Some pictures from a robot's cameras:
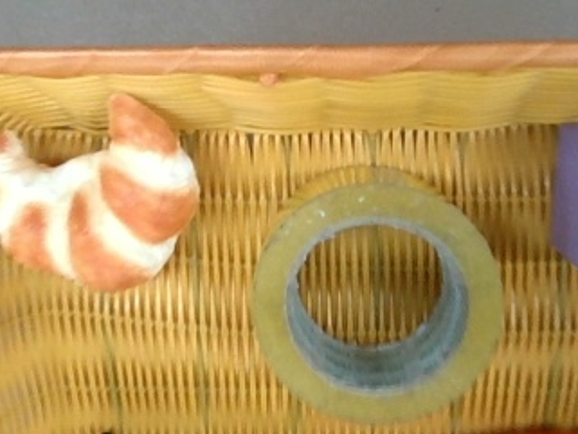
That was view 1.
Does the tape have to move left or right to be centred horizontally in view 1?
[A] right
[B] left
B
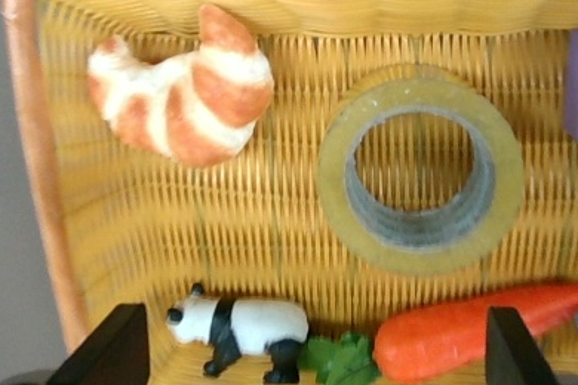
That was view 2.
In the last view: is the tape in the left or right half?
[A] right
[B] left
A
